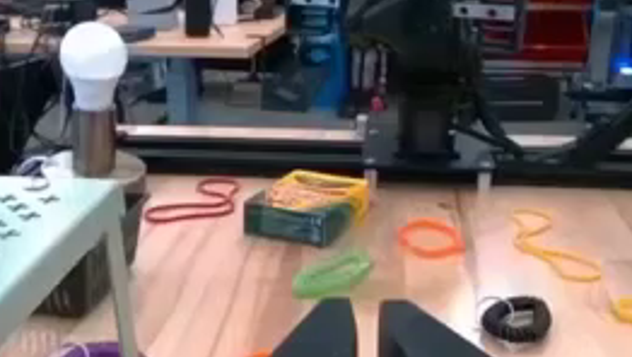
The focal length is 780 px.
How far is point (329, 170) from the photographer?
770 mm

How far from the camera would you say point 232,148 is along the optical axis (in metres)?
0.826

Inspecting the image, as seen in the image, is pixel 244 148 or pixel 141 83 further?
pixel 141 83

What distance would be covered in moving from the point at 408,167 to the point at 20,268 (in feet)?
1.790

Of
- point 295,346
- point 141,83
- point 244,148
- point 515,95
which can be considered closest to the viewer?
point 295,346

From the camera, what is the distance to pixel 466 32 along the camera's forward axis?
22.80 inches

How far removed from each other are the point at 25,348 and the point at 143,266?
130 mm

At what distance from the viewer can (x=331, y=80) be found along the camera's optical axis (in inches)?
133.43

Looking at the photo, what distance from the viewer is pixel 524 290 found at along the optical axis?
542 millimetres

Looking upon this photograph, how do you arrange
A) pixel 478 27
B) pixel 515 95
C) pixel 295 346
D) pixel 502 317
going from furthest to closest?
pixel 515 95 > pixel 478 27 > pixel 502 317 > pixel 295 346

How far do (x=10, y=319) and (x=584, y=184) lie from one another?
639 mm

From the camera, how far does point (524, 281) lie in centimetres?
55.9

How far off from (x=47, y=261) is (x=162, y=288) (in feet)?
1.051

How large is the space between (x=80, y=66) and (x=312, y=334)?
638 millimetres

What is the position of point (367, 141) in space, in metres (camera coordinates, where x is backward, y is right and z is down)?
(-0.790, 0.051, -0.037)

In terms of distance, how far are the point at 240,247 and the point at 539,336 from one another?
0.244 meters

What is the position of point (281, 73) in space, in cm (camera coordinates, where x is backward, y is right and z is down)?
(-325.9, -14.8, -43.3)

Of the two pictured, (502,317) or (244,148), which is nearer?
(502,317)

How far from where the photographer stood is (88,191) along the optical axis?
0.926 feet

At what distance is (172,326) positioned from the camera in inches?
19.40

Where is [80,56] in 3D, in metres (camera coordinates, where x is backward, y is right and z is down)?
(-0.683, -0.206, -0.106)

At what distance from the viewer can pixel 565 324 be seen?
0.497 meters

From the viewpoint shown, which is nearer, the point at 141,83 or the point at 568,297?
the point at 568,297
